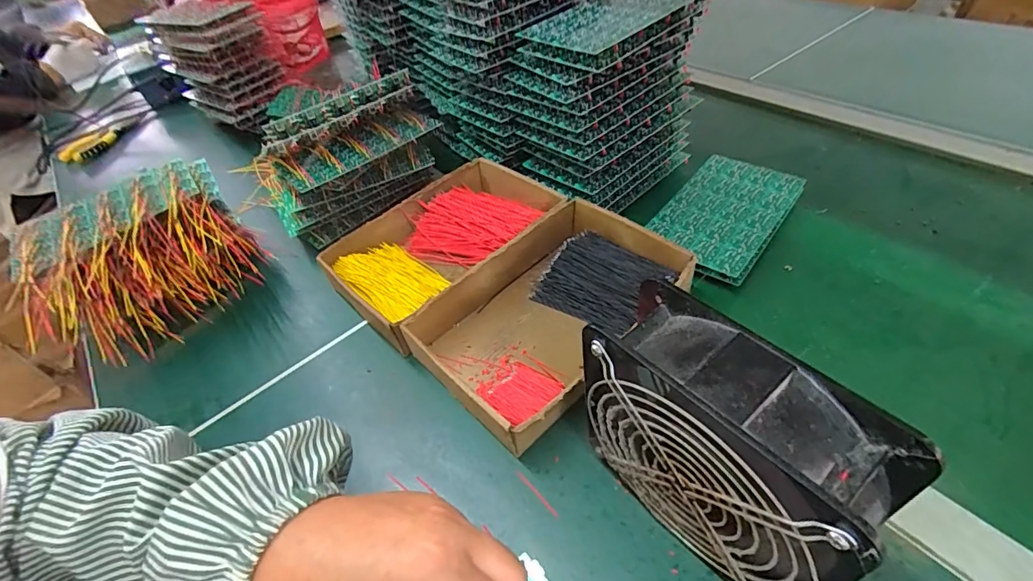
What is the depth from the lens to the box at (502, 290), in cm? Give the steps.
Opposite edges: (358, 227), (555, 423)
True size across the view ≈ 27.3 cm
Apparent size = √((555 − 358)² + (423 − 227)²) = 278 px
Focal length ≈ 480 px
Distance from the camera = focal length × true size / apparent size = 480 × 27.3 / 278 = 47.1 cm
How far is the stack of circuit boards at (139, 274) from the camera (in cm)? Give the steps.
Opposite edges: (28, 351), (264, 250)
True size across the view ≈ 27.2 cm
Apparent size = √((264 − 28)² + (351 − 250)²) = 257 px
Distance from the camera = focal length × true size / apparent size = 480 × 27.2 / 257 = 50.8 cm
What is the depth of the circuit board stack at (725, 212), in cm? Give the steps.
Opposite edges: (769, 168), (699, 272)
True size across the view ≈ 13.1 cm
Apparent size = √((769 − 699)² + (272 − 168)²) = 125 px
Distance from the camera = focal length × true size / apparent size = 480 × 13.1 / 125 = 50.3 cm
